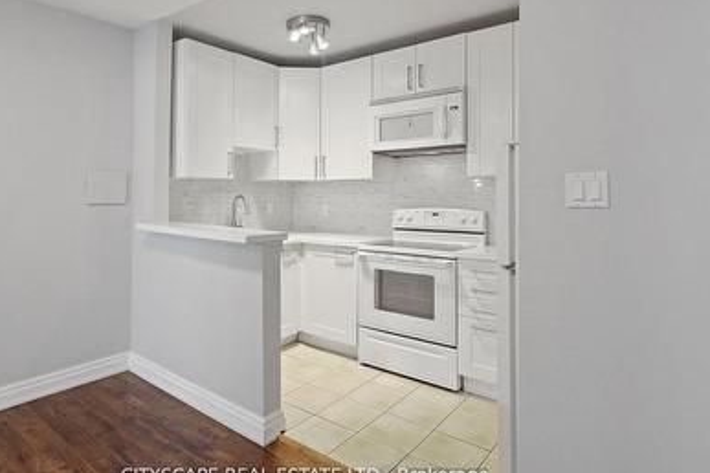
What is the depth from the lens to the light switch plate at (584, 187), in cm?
135.2
